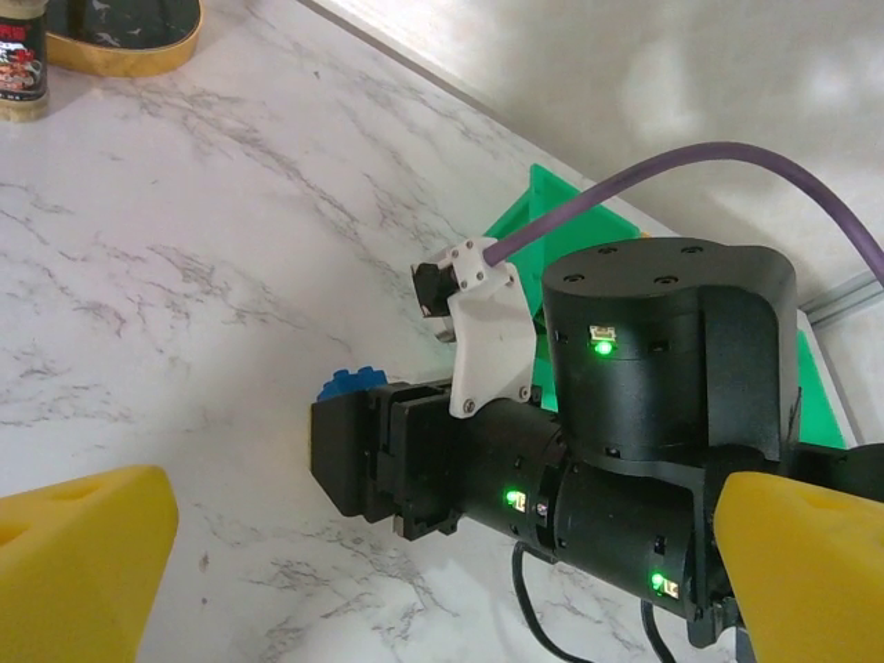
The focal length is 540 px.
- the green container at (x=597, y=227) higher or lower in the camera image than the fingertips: higher
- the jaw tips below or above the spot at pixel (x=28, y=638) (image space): above
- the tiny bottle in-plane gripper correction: 23 centimeters to the left, then 4 centimeters up
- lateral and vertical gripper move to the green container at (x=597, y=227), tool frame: 13 centimeters to the right, then 8 centimeters down
